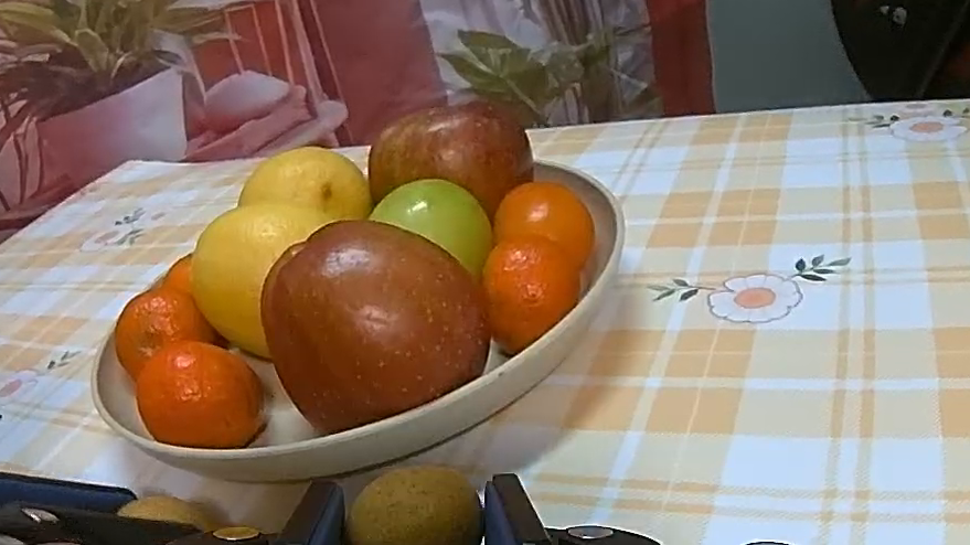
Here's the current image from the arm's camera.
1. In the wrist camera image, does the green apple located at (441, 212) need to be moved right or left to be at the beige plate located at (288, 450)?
left
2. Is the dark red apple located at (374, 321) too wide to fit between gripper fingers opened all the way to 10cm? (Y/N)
N
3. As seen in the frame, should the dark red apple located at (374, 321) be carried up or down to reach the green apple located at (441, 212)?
up
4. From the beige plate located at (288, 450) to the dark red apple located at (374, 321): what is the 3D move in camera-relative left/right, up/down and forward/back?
right: 2.2cm; up: 3.3cm; back: 0.1cm
